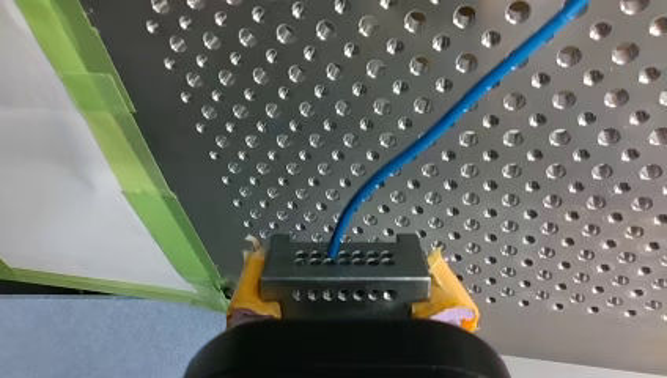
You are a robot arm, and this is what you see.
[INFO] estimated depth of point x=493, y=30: 20 centimetres
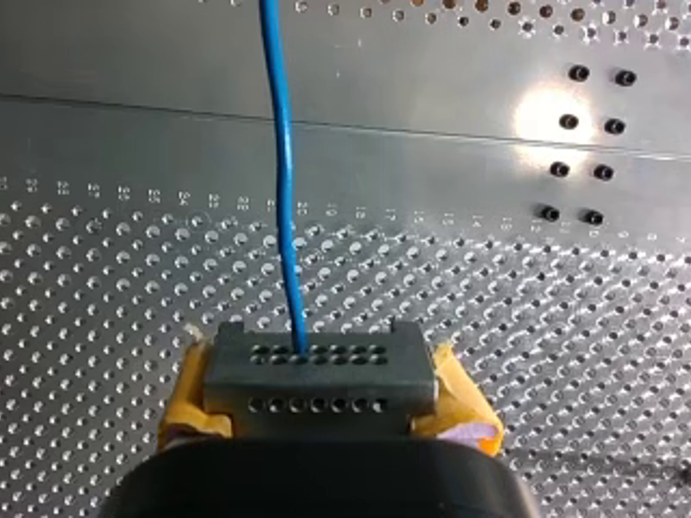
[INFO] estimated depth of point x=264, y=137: 42 centimetres
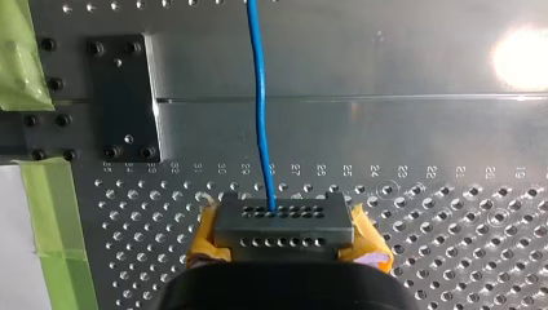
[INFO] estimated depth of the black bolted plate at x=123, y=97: 30 centimetres
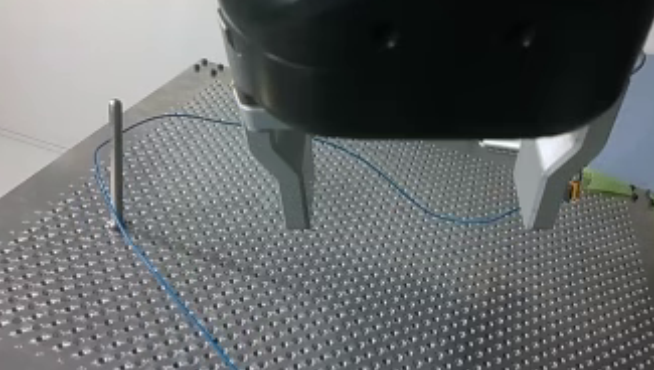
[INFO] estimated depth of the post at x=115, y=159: 66 centimetres
